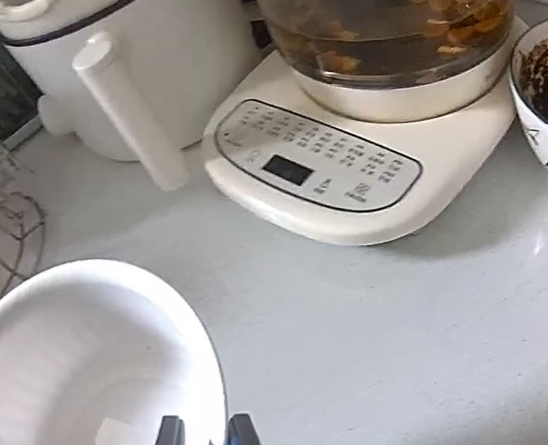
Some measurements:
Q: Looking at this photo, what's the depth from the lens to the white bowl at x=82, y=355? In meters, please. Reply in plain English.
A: Looking through the camera, the white bowl at x=82, y=355 is about 0.174 meters away.
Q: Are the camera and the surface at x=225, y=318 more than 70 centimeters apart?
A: no
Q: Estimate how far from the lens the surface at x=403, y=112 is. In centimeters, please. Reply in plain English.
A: The distance from the camera to the surface at x=403, y=112 is 31.9 centimeters.
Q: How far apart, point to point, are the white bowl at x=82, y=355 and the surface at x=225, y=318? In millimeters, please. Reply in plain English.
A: The Euclidean distance from the white bowl at x=82, y=355 to the surface at x=225, y=318 measures 152 millimeters.
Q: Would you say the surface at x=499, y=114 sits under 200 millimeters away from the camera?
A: no
